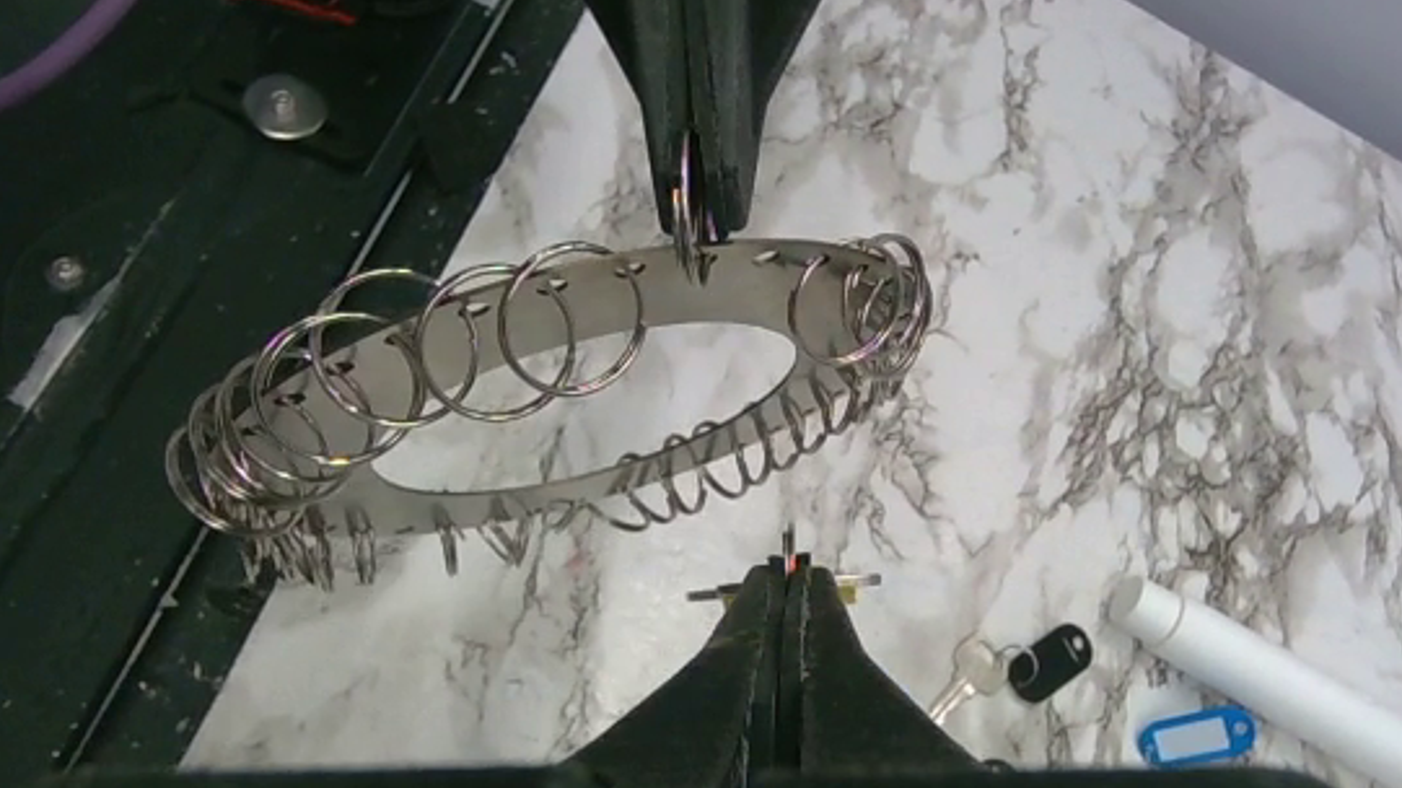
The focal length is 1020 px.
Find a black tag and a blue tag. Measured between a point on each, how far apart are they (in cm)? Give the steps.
Black tag: at (1061, 657), depth ≈ 44.3 cm
Blue tag: at (1216, 734), depth ≈ 43.6 cm
Difference across the image ≈ 7.3 cm
Depth difference = 44.3 − 43.6 = 0.7 cm
Total distance = √(difference across the image² + depth difference²) = √(7.3² + 0.7²) = 7.3 cm
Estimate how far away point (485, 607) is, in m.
0.365
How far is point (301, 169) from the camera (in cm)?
39.7
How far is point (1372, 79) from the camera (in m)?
0.687
